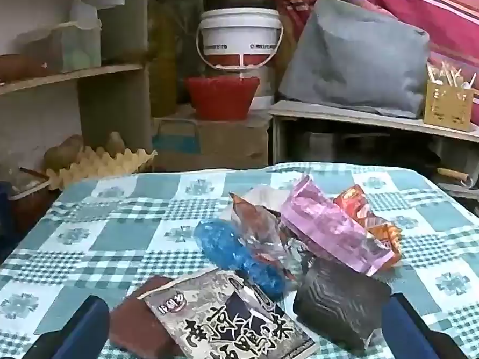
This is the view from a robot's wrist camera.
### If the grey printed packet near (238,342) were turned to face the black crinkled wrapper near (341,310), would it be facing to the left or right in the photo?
right

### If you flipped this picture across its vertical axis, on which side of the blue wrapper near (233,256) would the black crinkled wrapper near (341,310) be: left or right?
left

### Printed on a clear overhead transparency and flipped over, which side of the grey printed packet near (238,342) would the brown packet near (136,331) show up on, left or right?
right

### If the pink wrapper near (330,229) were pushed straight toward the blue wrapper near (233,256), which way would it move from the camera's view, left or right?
left

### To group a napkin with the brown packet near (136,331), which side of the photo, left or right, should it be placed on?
left

